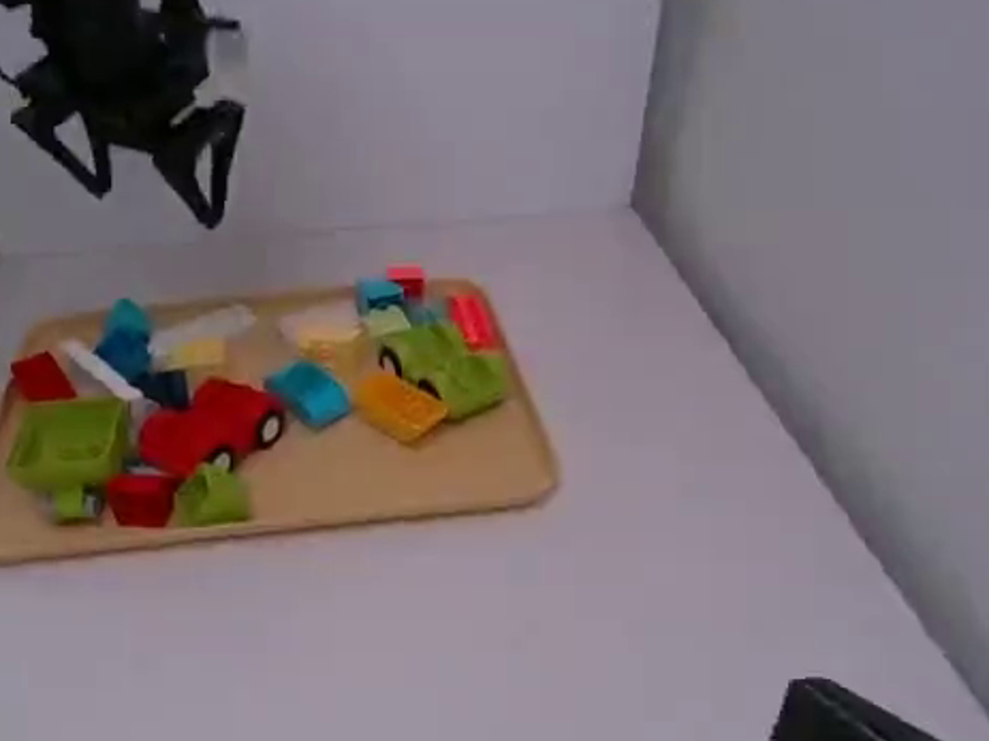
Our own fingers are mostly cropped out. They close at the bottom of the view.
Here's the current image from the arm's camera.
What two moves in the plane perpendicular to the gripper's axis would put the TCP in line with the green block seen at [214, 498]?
9.7 centimeters left, 18.7 centimeters down

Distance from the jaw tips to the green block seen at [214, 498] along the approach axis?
~36.3 centimeters

